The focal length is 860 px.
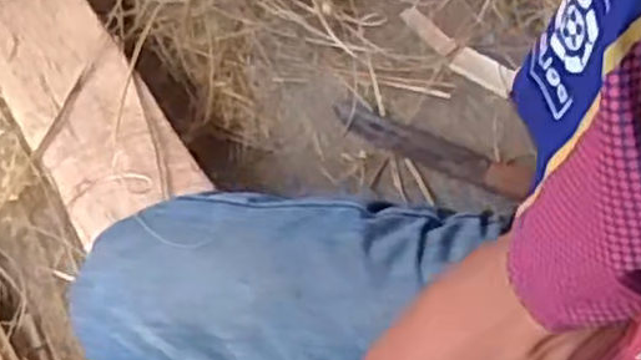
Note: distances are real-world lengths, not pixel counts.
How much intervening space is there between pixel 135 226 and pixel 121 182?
166 mm

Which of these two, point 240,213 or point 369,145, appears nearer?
point 240,213

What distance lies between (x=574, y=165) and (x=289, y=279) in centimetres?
28.9

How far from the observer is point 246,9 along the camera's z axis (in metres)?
0.98

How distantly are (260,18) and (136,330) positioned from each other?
46.1 cm

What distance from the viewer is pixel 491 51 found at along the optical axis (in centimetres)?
94.8

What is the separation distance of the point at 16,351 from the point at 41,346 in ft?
0.08

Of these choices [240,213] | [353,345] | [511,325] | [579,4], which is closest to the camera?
[579,4]

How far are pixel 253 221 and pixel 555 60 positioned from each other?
1.010 ft

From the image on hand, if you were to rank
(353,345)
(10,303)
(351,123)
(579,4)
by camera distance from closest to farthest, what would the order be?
1. (579,4)
2. (353,345)
3. (10,303)
4. (351,123)

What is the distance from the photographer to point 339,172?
913 mm

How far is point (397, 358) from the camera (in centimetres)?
44.7

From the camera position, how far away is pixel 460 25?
0.97 m

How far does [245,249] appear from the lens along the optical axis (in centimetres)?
59.3

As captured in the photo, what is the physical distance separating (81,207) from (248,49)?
0.938 feet

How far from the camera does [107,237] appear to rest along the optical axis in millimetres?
639

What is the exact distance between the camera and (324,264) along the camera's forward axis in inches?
22.72

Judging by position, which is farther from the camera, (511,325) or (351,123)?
(351,123)

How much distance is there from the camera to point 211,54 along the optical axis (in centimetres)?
96.1

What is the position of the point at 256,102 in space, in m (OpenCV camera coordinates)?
(-0.070, -0.084, 0.939)

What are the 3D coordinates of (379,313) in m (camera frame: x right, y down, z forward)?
(0.039, 0.087, 0.566)

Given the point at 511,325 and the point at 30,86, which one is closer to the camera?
the point at 511,325

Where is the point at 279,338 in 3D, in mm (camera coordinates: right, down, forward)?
(-27, 105, 575)
